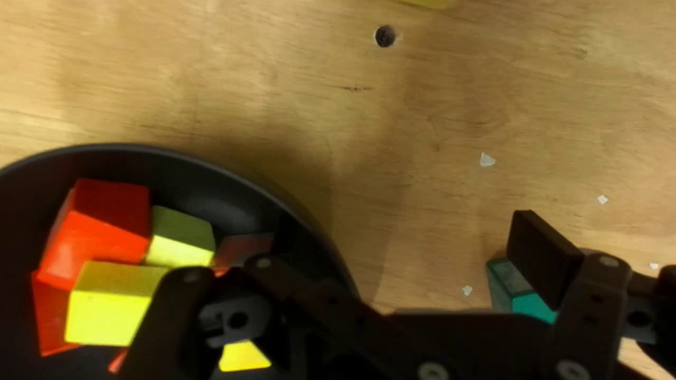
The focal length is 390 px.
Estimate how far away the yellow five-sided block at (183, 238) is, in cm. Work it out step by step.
Real size ≈ 2.7 cm
Opposite edges: (152, 235), (215, 243)
Apparent size = √((215 - 152)² + (243 - 235)²) = 64 px
Distance from the camera = focal length · real size / apparent size = 390 · 2.7 / 64 = 16.5 cm
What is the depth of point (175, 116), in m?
0.185
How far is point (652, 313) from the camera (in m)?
0.112
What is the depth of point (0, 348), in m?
0.172
